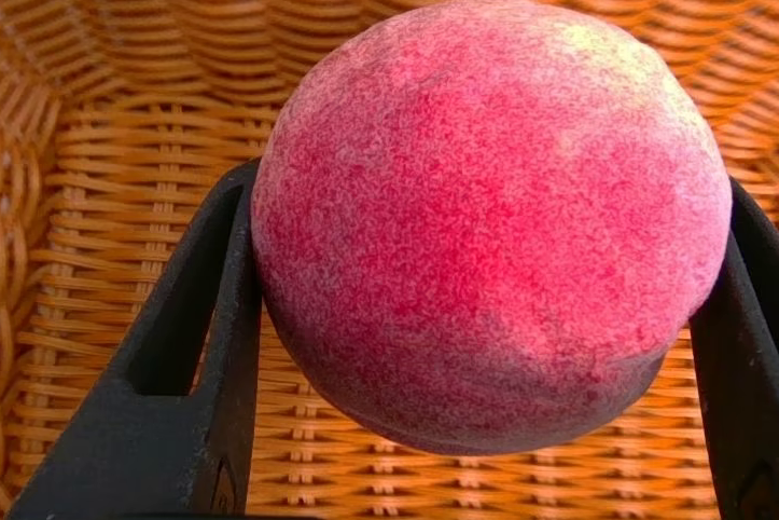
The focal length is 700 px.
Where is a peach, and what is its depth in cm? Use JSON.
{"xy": [492, 194], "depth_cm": 8.5}
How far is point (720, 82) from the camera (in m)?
0.199
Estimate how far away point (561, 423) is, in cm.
9.1
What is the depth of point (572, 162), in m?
0.086
